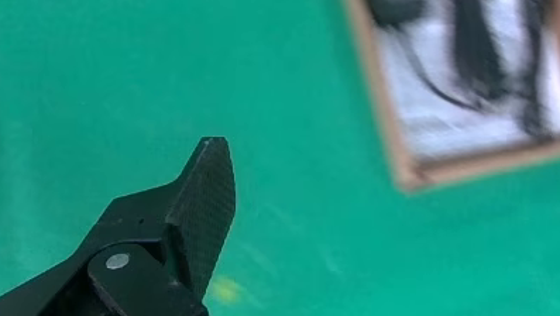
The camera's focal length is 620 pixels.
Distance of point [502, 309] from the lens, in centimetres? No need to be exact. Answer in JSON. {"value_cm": 43}
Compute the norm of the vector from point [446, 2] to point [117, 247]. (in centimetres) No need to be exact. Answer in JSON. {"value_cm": 41}
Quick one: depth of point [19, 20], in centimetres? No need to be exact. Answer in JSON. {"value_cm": 43}
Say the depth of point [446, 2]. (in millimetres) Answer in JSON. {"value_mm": 467}
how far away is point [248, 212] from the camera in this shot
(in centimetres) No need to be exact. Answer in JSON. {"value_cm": 42}
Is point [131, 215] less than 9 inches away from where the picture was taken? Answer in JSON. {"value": true}
